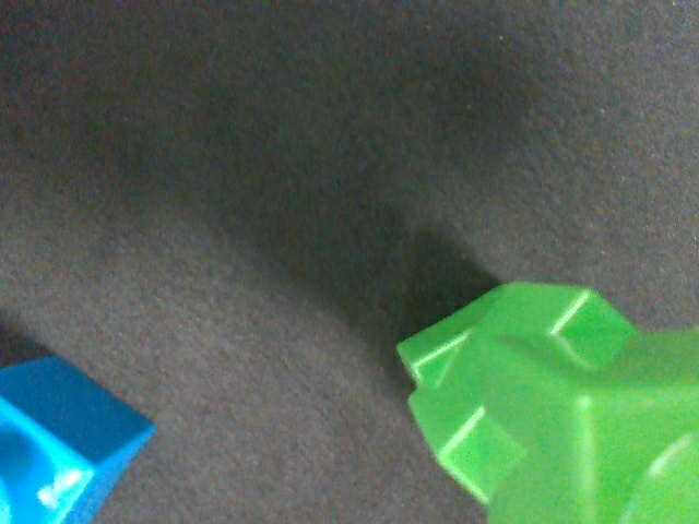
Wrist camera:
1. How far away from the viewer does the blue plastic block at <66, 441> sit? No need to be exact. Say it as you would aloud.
Thirteen centimetres
